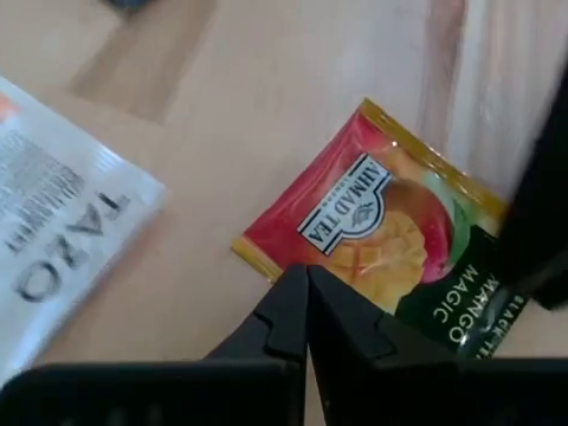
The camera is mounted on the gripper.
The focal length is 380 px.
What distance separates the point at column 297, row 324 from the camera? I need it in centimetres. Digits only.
7.0

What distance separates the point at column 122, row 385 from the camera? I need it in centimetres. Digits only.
3.4

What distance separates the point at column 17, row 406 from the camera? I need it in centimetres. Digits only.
3.4

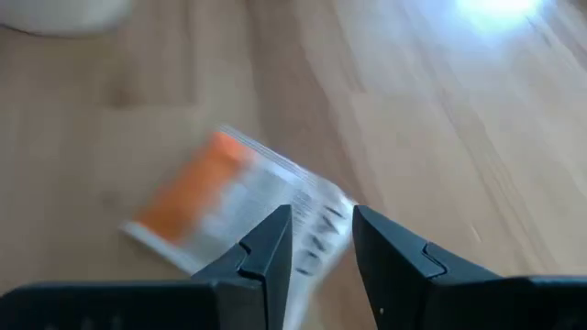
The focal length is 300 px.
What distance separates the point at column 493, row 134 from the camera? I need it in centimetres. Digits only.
18.3

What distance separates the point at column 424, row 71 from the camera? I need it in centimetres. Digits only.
19.6

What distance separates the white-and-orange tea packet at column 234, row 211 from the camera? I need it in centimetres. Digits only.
12.6

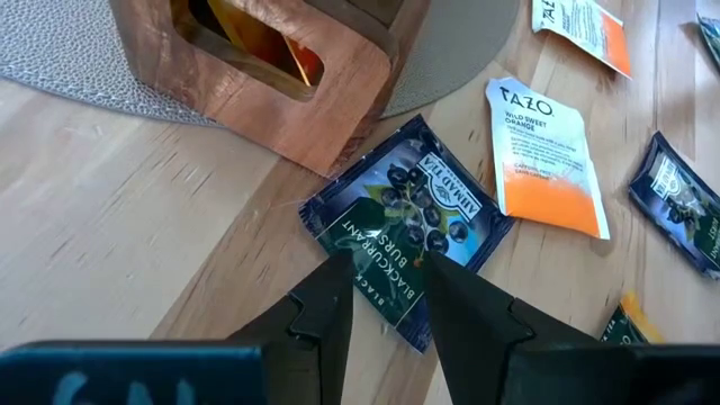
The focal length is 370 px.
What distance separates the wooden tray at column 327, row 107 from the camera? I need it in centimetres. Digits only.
10.9

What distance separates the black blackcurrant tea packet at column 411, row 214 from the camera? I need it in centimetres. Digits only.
14.6

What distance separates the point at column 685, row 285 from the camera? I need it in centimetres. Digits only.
19.6

